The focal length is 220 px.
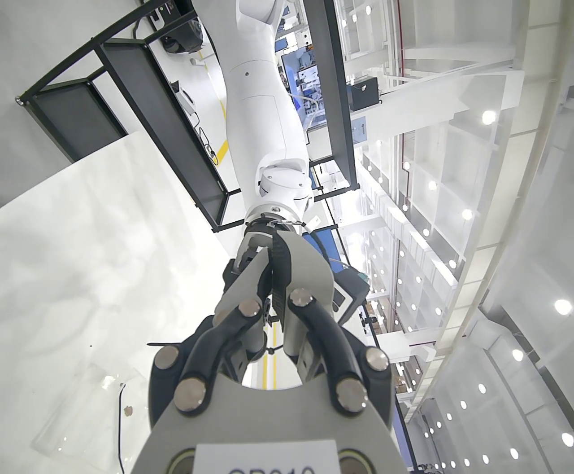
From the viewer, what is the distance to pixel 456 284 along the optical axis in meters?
3.477

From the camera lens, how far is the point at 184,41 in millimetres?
1475

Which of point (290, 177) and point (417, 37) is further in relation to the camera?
point (417, 37)

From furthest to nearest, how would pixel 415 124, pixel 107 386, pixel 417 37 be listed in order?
1. pixel 417 37
2. pixel 415 124
3. pixel 107 386

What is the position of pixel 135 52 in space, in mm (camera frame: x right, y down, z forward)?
(-509, -651, 707)

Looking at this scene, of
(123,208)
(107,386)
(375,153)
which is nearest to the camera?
(107,386)

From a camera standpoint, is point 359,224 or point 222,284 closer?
point 222,284

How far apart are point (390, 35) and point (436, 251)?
3.779 meters

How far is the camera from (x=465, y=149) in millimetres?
2862

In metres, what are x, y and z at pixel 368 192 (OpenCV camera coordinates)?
(2.182, -1.078, 5.349)

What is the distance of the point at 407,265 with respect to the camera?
5006mm

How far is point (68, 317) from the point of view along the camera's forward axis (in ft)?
0.746

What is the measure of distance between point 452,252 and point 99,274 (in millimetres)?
4605

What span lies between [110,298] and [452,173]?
13.864ft

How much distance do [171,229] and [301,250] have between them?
396 mm

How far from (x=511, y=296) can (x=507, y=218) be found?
109.1 cm

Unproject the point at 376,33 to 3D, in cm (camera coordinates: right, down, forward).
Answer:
(165.9, -354.3, 348.6)

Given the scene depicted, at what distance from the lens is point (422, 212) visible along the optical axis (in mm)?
4110

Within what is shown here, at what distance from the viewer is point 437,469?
4225 millimetres

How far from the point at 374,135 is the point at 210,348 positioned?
3.142 m

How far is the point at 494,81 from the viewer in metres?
2.020

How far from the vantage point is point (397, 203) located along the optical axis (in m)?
4.825
